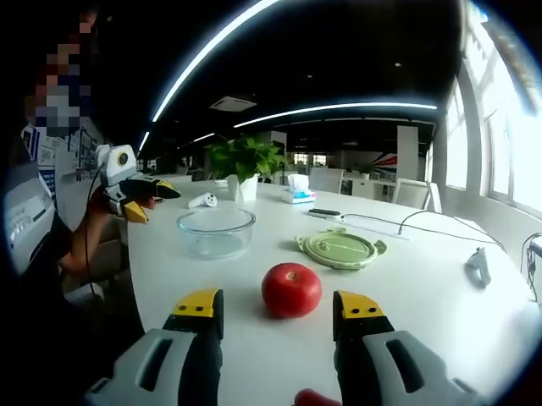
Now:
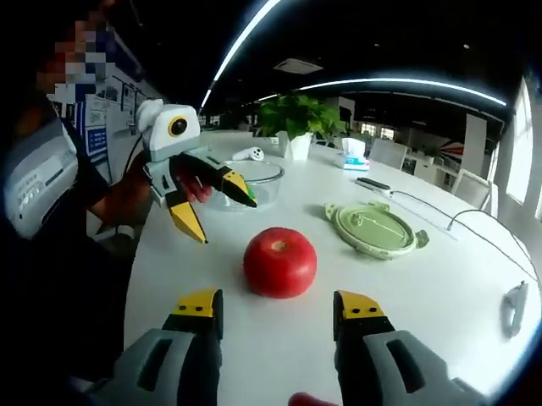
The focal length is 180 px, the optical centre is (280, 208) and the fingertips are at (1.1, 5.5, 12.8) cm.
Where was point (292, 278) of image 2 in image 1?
[305, 299]
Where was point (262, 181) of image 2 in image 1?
[236, 229]
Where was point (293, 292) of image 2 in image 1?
[306, 310]
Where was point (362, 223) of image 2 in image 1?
[330, 247]
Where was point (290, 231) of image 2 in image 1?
[293, 264]
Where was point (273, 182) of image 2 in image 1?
[246, 229]
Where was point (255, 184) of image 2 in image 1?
[230, 233]
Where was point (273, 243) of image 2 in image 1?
[286, 274]
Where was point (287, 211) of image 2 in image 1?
[263, 250]
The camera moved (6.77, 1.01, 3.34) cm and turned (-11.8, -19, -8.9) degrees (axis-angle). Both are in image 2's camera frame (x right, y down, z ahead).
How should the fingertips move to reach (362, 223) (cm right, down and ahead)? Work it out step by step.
In image 1: (330, 247)
Lens distortion: too large to triangulate
Depth ~ 29.5 cm
Right of the camera ~ 14.7 cm
Down from the camera ~ 2.7 cm
Offset = (right, down, depth) - fingertips = (14.7, 2.7, 29.5) - (1.1, 5.5, 12.8) = (13.6, -2.8, 16.7) cm
If I closed now, would that point be between the fingertips? no
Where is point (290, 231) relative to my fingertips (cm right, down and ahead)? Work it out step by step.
In image 1: (293, 264)
Lens distortion: small
Corrected for the turn = (293, 264) rotated by (11.8, 19, 8.9) degrees = (348, 234)
Parallax in x = 348 - 290 = 58 px
Pixels from centre = 348 - 280 = 68 px
Depth = (focal length * move right - pixels from centre * move ahead) / parallax = (180 * 6.77 - 68 * 3.34) / 58 = (1218.6 - 227.12) / 58 = 991.48 / 58 = 17.1 cm
Right of the camera = (x - centre x) * depth / focal length = (290 - 280) * 17.1 / 180 = 0.9 cm
Down from the camera = (y - centre y) * depth / focal length = (231 - 208) * 17.1 / 180 = 2.2 cm
Offset = (right, down, depth) - fingertips = (0.9, 2.2, 17.1) - (1.1, 5.5, 12.8) = (-0.2, -3.3, 4.3) cm
If I closed now, would that point be between the fingertips? no
